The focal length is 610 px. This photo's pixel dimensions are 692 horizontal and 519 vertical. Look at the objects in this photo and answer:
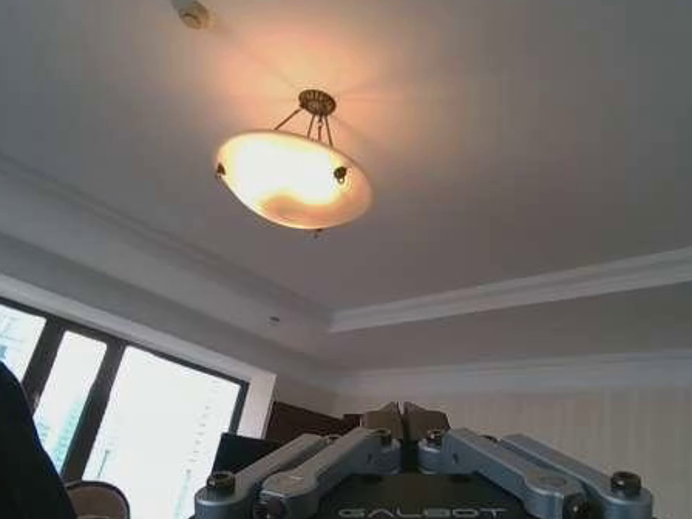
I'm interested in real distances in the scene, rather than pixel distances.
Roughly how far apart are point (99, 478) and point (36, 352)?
43.21 inches

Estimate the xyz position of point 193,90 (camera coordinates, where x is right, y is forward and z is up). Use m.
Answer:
(-0.577, 2.350, 0.643)

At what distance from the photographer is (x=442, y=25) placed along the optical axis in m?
1.800

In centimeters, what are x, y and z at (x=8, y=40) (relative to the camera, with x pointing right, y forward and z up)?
(-125.4, 232.1, 81.3)

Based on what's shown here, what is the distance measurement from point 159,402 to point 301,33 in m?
4.088

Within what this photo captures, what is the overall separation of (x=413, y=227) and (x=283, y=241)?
2.697 feet

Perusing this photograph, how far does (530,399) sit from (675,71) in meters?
2.741

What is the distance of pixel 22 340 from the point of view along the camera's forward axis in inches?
180.64

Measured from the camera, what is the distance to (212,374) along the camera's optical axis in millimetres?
5622

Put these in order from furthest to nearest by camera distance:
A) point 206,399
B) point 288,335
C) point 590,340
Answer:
1. point 206,399
2. point 288,335
3. point 590,340

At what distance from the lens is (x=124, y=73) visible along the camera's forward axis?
235.5 cm

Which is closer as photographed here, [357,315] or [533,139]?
[533,139]

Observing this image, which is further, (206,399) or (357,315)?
(206,399)

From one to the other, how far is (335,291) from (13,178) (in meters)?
1.953

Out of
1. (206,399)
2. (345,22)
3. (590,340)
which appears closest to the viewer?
(345,22)

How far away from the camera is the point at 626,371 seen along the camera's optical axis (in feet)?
11.786

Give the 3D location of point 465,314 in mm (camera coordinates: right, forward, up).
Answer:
(700, 3499, -321)

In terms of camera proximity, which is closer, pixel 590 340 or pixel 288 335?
pixel 590 340

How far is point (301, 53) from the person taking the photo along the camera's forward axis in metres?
2.042

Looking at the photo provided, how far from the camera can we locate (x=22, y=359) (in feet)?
14.904

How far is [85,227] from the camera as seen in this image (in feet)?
11.635

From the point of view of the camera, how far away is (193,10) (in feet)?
6.404

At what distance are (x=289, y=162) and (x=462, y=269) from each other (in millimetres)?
1607
